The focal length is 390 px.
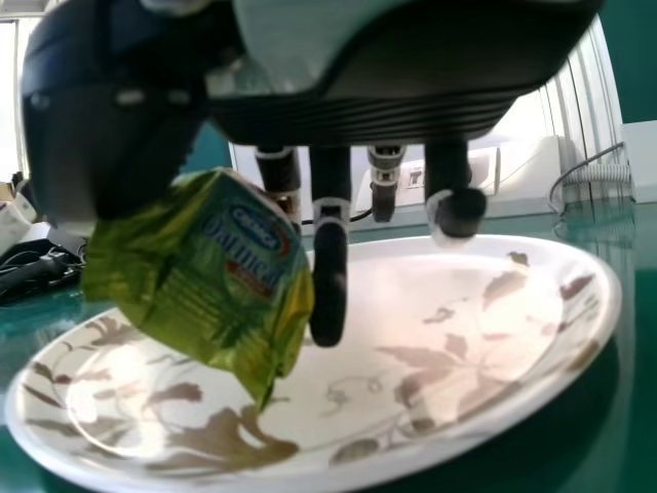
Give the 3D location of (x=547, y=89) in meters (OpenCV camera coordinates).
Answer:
(0.295, -0.238, 0.511)

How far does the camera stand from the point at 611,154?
1.544ft

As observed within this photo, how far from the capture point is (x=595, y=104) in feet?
1.553

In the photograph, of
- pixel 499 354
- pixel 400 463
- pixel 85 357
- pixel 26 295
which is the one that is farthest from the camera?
pixel 26 295

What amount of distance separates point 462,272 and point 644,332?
0.131 meters

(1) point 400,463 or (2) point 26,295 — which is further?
(2) point 26,295

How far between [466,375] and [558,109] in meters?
0.541

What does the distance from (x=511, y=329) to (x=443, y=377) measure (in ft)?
0.135

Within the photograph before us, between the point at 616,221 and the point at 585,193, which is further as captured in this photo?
the point at 585,193

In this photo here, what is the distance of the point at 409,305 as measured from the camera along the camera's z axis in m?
0.194

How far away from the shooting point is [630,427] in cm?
7.2

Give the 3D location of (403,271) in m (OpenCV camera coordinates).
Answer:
(0.038, 0.017, 0.274)

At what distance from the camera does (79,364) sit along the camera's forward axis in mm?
169

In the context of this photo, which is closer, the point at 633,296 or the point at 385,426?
the point at 385,426

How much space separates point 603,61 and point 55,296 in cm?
89.7

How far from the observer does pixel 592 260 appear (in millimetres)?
156

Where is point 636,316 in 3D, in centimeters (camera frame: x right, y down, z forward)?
(11.4, 2.7, 12.8)

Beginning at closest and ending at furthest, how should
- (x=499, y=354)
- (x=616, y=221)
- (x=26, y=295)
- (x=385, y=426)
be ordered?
(x=385, y=426), (x=499, y=354), (x=616, y=221), (x=26, y=295)

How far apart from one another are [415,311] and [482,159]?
42.1 centimetres

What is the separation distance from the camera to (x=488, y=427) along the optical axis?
64 millimetres

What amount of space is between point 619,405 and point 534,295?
88 millimetres

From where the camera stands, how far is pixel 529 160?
0.496 meters

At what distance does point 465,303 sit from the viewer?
0.589 ft
